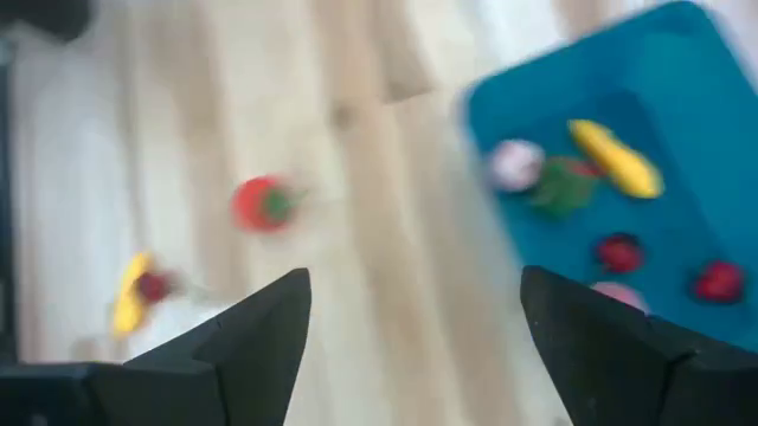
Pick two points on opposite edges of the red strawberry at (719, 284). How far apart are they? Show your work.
Real size ≈ 2.2 cm
Endpoints: (719, 260), (719, 302)
Size in the image = 302 − 260 = 42 px
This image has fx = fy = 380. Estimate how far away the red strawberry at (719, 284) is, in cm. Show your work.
Depth = focal length × real size ÷ size in the image = 380 × 2.2 ÷ 42 = 19.9 cm
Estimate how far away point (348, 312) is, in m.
0.267
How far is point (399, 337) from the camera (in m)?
0.257
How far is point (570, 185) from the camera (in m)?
0.219
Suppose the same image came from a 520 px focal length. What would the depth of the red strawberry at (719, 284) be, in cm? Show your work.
Depth = focal length × real size ÷ size in the image = 520 × 2.2 ÷ 42 = 27.2 cm
